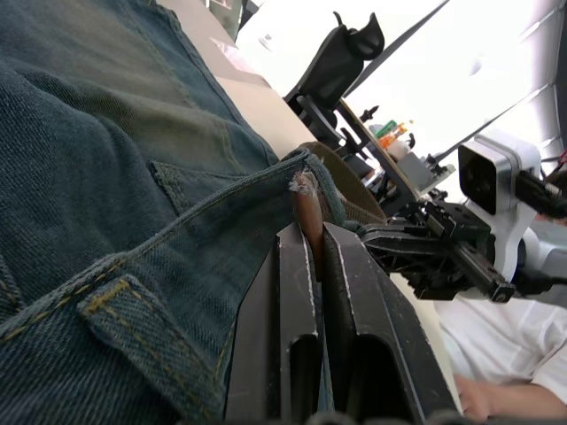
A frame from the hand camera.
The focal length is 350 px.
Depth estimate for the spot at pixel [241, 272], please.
About 16.0 cm
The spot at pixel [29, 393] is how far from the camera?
About 7.4 cm
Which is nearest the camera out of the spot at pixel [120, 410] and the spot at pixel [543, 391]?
The spot at pixel [120, 410]
